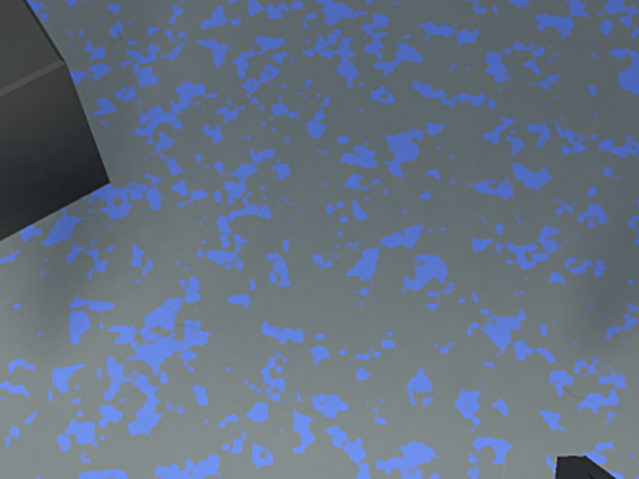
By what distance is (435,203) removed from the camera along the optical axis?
0.721ft

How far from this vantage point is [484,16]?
0.792ft

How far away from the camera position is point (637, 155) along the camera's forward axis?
225 millimetres

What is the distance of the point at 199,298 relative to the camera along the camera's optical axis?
0.209 meters

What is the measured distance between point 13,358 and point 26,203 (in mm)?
33

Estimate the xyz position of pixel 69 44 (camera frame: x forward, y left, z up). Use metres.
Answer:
(0.237, 0.060, 0.047)

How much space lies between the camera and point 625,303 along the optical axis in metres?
0.210

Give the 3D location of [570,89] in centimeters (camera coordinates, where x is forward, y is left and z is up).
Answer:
(23.3, -5.8, 3.4)

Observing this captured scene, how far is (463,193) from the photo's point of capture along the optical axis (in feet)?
0.725

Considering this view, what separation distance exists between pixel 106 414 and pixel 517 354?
0.278ft

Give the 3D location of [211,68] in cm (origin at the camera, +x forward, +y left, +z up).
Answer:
(23.4, 2.6, 4.0)

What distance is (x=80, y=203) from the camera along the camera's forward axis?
0.218m

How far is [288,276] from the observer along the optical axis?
0.212 metres

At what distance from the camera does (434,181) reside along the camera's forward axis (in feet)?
0.728
